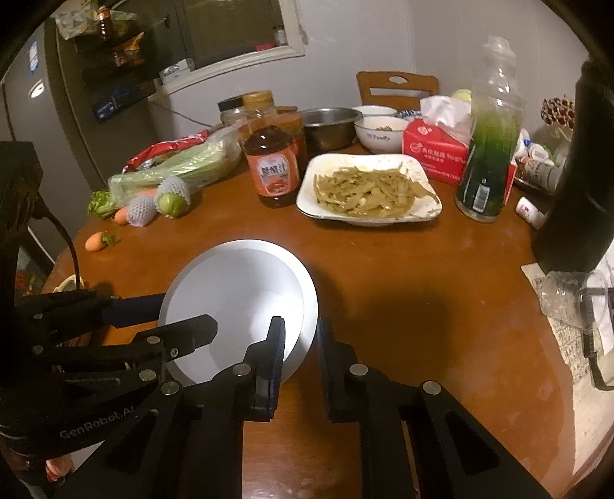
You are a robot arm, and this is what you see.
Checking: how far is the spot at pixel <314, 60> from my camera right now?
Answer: 0.899 metres, roughly.
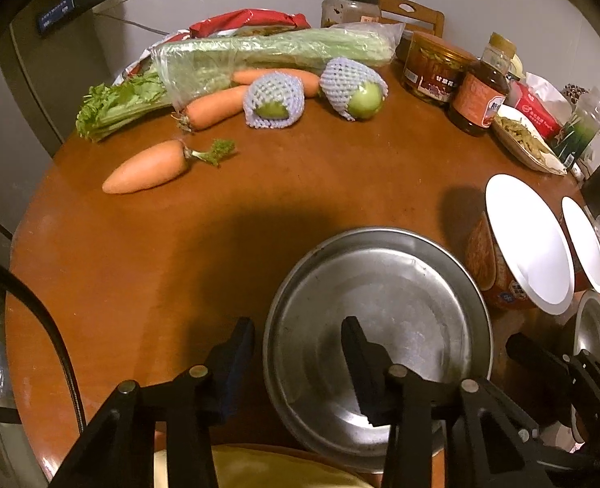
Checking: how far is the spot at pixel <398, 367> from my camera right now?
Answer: 0.074 metres, roughly.
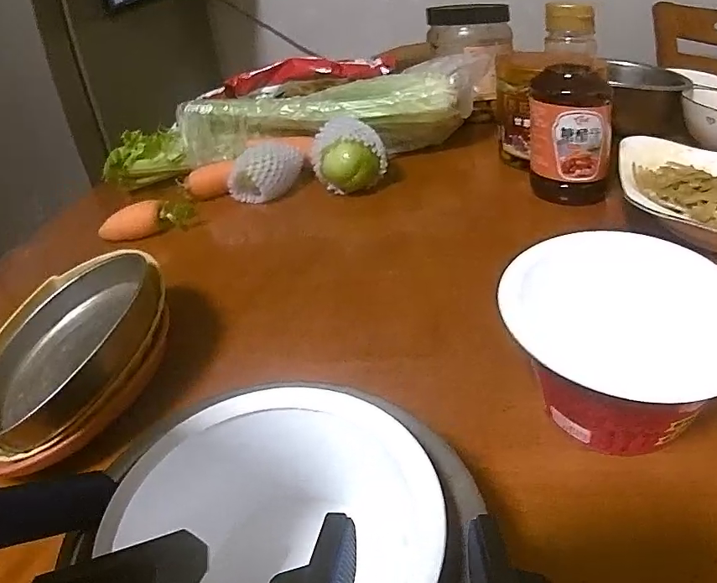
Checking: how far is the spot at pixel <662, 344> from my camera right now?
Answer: 0.187 metres, roughly.
